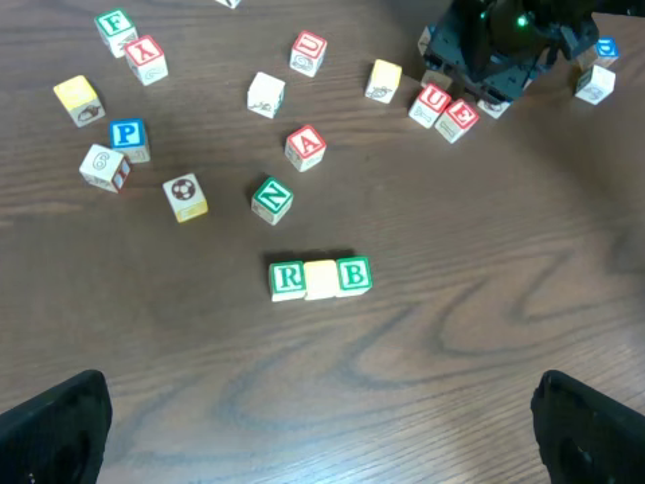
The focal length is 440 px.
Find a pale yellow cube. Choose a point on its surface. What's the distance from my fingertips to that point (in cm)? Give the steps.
Where the fingertips would meet: pixel (313, 397), depth: about 9.5 cm
Pale yellow cube: pixel (321, 269), depth: about 39.7 cm
Ahead = object depth - fingertip depth = 39.7 - 9.5 = 30.2 cm
Right of the fingertips: about 0.5 cm
Down from the fingertips: about -0.9 cm
Distance = sqrt(ahead^2 + right^2 + down^2) = sqrt(30.2^2 + 0.5^2 + (-0.9)^2) = 30.2 cm
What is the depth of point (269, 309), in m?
0.409
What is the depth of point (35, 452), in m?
0.075
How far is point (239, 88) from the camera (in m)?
0.473
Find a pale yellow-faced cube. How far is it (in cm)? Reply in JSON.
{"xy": [384, 79], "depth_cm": 47.2}
